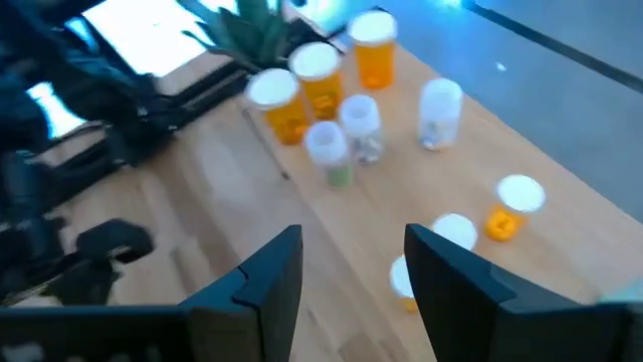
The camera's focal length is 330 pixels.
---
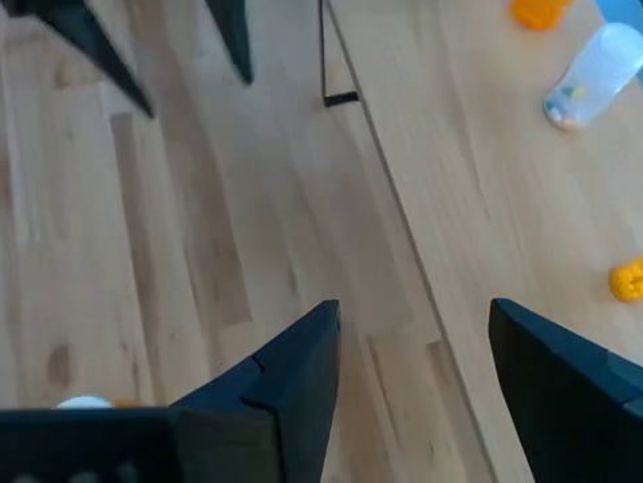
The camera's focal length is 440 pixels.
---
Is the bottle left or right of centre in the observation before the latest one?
right

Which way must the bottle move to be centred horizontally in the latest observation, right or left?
left

